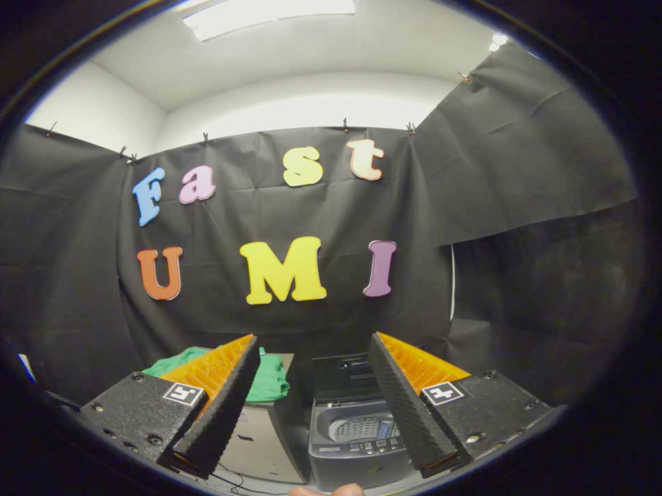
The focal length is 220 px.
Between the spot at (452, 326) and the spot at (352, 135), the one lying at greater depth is the spot at (352, 135).
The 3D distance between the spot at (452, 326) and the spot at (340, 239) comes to 715 millimetres.
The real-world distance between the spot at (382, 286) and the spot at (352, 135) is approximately 891 millimetres.
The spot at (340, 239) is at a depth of 963 millimetres.
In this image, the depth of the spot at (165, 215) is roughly 901 millimetres.
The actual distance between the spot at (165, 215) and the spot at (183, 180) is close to 230 millimetres.
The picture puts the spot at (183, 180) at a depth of 922 millimetres.
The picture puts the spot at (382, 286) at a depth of 977 millimetres.
